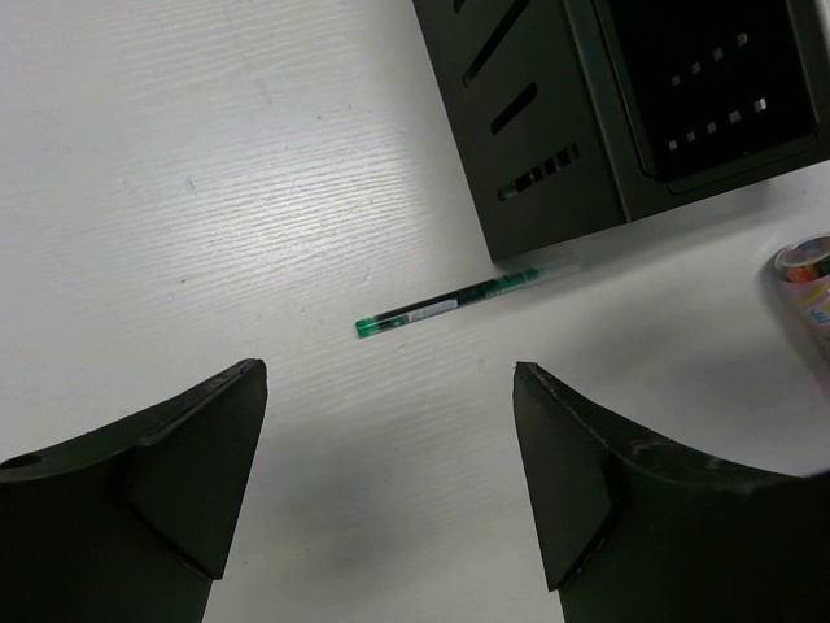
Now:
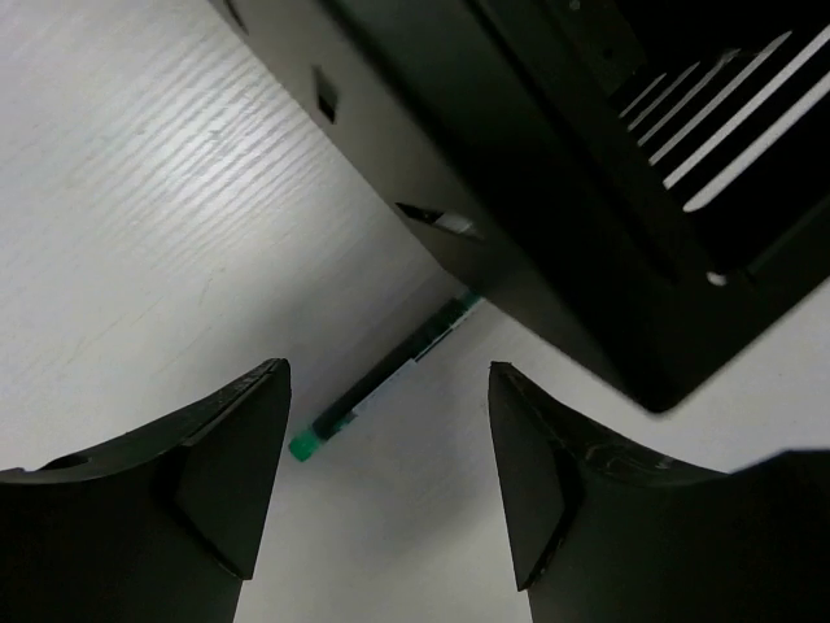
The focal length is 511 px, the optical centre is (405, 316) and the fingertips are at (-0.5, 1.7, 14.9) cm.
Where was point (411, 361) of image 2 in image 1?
[453, 302]
